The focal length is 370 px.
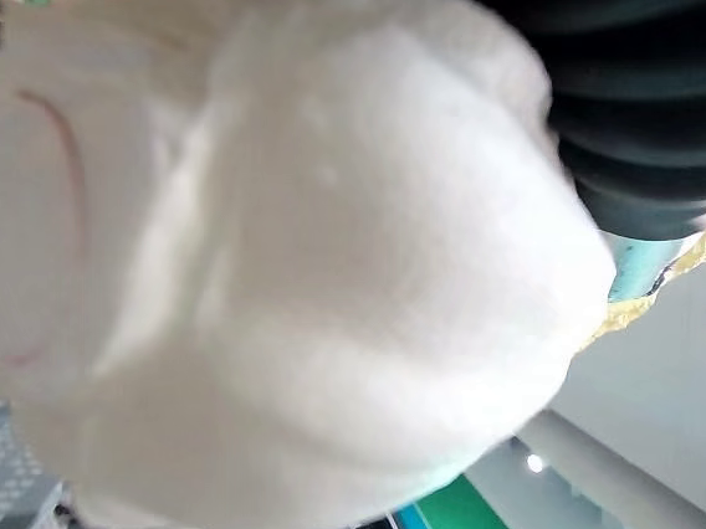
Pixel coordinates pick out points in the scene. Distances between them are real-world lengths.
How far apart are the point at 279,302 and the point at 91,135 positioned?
0.04 meters

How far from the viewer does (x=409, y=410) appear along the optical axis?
6.9 centimetres

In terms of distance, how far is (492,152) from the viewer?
65mm

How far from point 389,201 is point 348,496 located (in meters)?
0.06

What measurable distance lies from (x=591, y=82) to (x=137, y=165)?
7.6 centimetres

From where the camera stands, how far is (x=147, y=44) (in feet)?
0.21

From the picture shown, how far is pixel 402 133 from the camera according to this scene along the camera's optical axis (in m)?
0.06

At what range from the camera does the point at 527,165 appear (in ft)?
0.22

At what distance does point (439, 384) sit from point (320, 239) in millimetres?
36

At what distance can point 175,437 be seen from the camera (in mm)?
72

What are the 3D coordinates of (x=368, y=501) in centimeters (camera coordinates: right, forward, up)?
(0.3, 7.1, -4.5)

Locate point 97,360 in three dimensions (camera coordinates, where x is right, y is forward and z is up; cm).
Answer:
(-4.6, 7.0, -1.8)

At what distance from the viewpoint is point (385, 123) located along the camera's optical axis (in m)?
0.06

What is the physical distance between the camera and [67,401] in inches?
2.91

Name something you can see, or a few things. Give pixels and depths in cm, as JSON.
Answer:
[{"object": "white stem", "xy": [288, 268], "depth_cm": 6.8}]
